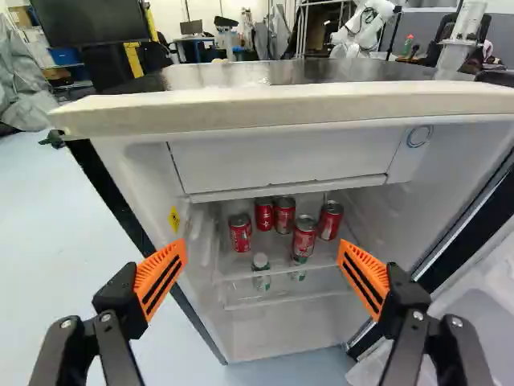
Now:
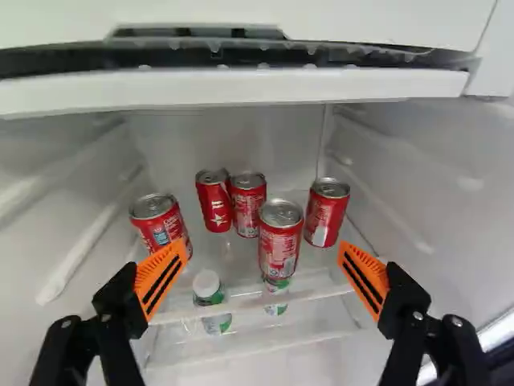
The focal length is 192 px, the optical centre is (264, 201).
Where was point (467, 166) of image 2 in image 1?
[394, 206]
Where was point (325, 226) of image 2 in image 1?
[329, 228]
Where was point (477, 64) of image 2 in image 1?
[389, 175]
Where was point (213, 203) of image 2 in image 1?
[263, 215]
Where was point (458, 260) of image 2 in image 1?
[391, 249]
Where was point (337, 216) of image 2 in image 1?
[336, 223]
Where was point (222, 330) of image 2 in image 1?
[266, 288]
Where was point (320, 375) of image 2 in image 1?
[324, 323]
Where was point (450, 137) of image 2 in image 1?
[388, 191]
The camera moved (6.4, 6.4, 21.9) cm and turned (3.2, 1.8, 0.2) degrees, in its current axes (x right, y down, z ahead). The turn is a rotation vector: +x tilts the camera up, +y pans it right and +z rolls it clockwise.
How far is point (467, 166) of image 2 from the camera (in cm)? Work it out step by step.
In image 1: (394, 206)
Lens distortion: small
With the camera's turn undone = (394, 206) rotated by (-3.2, -1.8, -0.2) degrees = (386, 216)
Disparity in x = 386 - 467 = -81 px
Pixels from centre = 386 - 264 = 122 px
Depth = (focal length * move right - pixels from centre * move ahead) / disparity = (192 * 6.4 - 122 * 21.9) / (-81) = (1228.8 - 2671.8) / (-81) = -1443 / (-81) = 17.8 cm
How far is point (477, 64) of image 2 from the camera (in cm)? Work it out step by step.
In image 1: (389, 175)
Lens distortion: too large to triangulate
Estimated depth ≈ 11.8 cm
